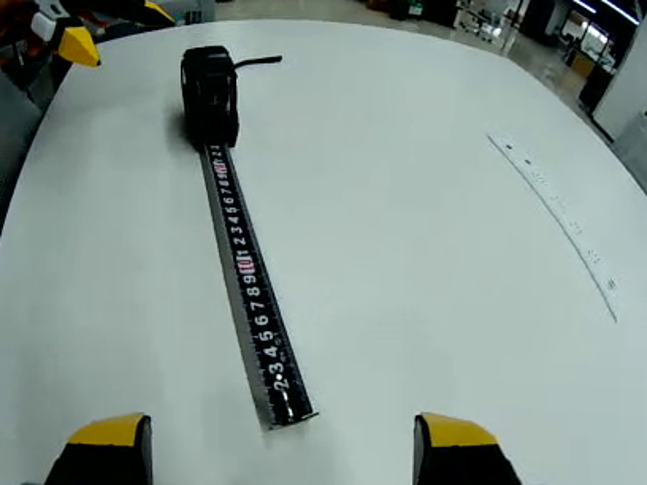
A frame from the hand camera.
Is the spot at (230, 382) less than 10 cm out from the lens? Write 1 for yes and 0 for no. 0
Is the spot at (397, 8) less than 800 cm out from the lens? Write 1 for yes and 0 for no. 1
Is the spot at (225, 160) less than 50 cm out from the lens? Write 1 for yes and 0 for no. 1
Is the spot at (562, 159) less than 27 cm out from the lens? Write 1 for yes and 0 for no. 0
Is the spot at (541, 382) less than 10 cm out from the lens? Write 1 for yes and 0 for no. 0
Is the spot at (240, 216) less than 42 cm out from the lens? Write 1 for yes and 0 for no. 1
